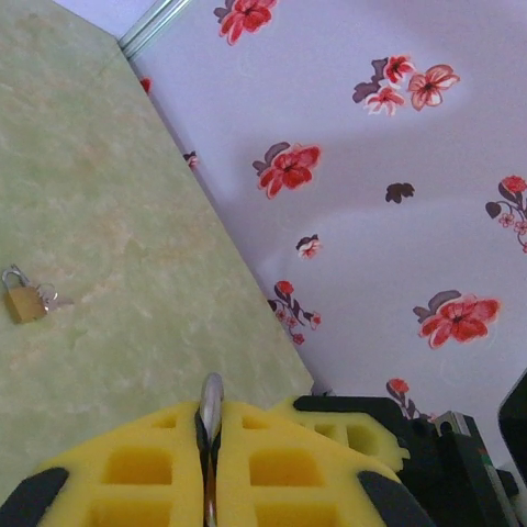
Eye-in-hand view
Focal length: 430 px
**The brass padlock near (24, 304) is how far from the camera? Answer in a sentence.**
The z-distance from the camera to the brass padlock near (24, 304) is 31 centimetres.

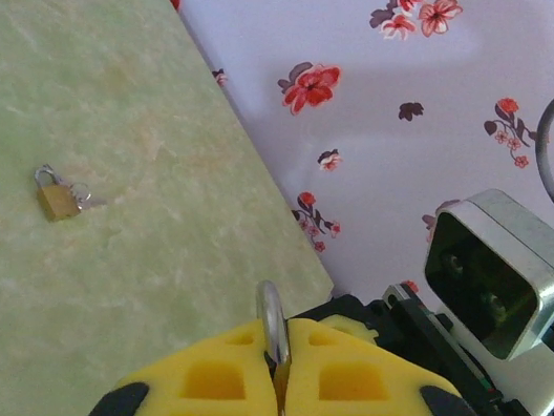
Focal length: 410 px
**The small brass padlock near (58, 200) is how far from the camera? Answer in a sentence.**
The z-distance from the camera to the small brass padlock near (58, 200) is 30 centimetres.

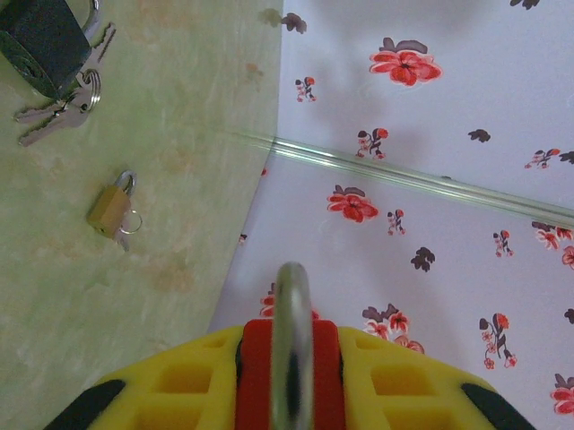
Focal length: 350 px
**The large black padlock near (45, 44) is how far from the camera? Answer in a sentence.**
The z-distance from the camera to the large black padlock near (45, 44) is 13 centimetres.

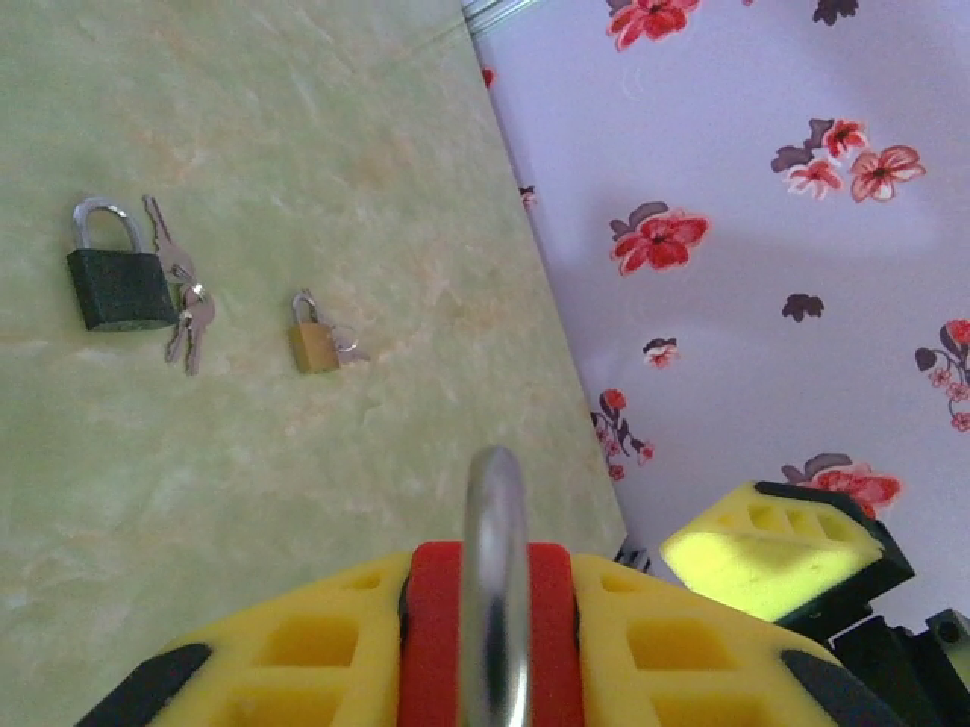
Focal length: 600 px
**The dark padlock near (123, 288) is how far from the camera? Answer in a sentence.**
The z-distance from the camera to the dark padlock near (123, 288) is 21 centimetres.

